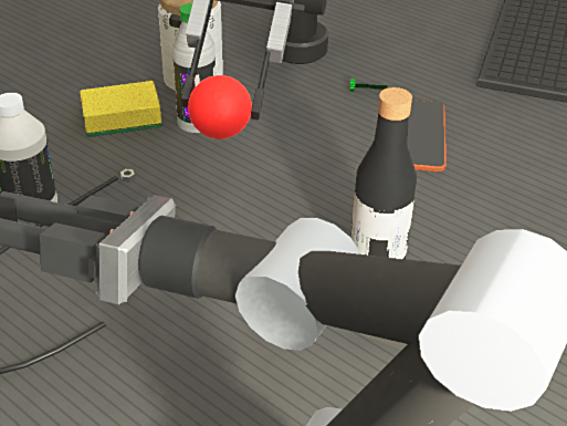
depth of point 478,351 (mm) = 455
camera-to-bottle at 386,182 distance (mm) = 869
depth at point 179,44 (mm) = 1108
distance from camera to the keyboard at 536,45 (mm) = 1337
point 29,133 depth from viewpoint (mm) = 980
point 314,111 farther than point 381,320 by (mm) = 700
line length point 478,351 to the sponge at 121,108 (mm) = 802
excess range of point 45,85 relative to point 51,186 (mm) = 231
